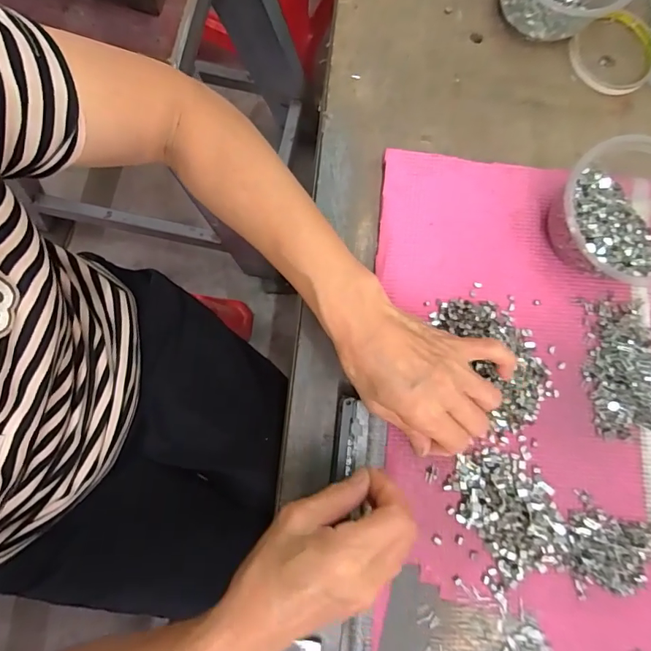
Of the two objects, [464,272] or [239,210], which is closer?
[239,210]

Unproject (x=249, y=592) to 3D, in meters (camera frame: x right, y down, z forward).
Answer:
(-0.045, 0.154, 0.275)

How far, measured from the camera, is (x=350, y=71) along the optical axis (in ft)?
1.331

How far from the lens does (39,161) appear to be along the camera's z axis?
0.231m

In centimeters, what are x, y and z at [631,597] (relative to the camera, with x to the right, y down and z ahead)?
(22.9, 20.2, 38.1)

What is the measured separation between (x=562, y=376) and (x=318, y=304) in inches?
8.60

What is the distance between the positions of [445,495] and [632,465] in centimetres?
15.2

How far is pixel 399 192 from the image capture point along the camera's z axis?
389mm

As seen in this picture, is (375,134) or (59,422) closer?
(59,422)

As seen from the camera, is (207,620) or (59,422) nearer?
(207,620)

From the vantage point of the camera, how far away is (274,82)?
90.2cm

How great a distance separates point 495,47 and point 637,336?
0.960 ft

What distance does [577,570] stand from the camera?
0.375 meters

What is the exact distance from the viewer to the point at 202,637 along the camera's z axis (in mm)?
274

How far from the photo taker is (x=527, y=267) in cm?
39.9

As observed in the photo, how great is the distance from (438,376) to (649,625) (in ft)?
0.855

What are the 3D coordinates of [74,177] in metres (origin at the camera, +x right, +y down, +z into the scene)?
(-0.701, -0.413, 1.165)

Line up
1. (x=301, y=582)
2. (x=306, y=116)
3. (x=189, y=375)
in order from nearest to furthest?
(x=301, y=582) < (x=189, y=375) < (x=306, y=116)

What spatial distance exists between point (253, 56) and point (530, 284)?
722mm

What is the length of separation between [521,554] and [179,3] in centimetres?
59.7

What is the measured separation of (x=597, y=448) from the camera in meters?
0.388

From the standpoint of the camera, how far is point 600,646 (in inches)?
14.82

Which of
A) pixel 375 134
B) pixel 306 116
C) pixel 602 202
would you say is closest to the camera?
pixel 602 202
